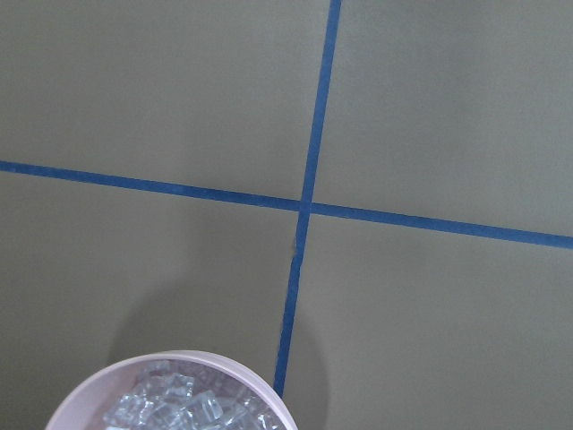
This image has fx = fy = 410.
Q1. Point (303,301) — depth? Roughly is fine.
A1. That's 37 cm.

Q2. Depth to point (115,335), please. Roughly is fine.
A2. 39 cm.

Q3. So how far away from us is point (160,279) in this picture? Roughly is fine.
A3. 39 cm.

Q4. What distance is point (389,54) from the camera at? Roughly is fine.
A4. About 37 cm from the camera.

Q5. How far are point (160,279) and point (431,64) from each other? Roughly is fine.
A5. My estimate is 32 cm.

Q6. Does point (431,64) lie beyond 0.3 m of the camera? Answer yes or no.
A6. yes

